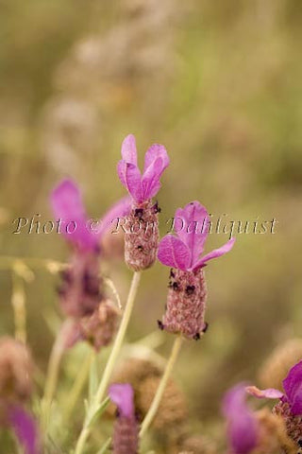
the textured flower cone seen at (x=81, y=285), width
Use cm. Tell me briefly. I'd estimate 1.2 centimetres.
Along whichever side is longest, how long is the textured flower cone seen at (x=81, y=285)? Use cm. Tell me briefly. 2.1 centimetres end to end.
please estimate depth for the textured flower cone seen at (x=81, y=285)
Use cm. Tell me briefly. Close to 37.7 centimetres.
